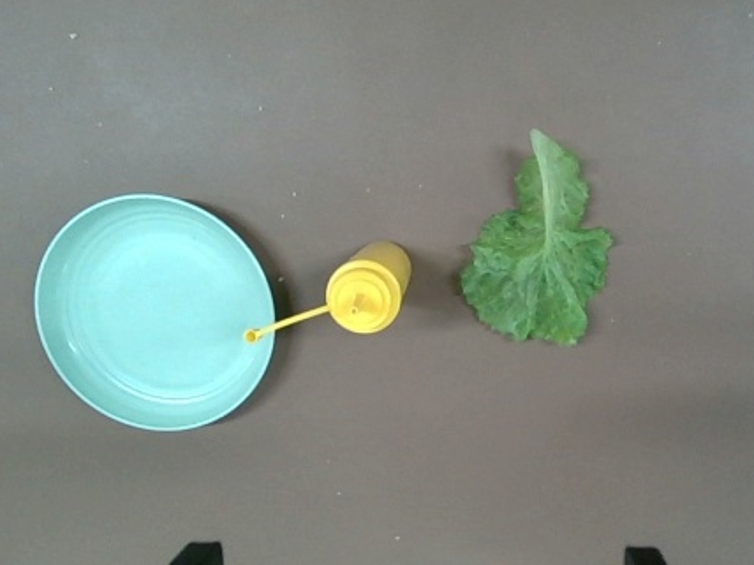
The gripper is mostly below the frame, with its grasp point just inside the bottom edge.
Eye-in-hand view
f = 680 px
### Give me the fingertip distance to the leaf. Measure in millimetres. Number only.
401

